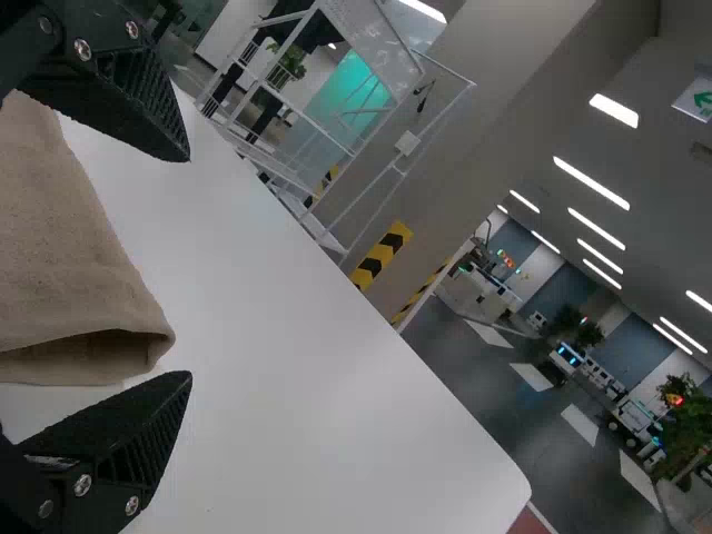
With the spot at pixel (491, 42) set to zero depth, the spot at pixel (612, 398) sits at 6.08 meters.
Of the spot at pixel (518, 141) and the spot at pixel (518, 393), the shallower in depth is the spot at pixel (518, 141).
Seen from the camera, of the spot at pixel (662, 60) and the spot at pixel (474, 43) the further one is the spot at pixel (662, 60).
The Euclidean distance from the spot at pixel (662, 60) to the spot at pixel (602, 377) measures 7.32 meters.
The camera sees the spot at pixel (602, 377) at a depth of 8.62 meters.
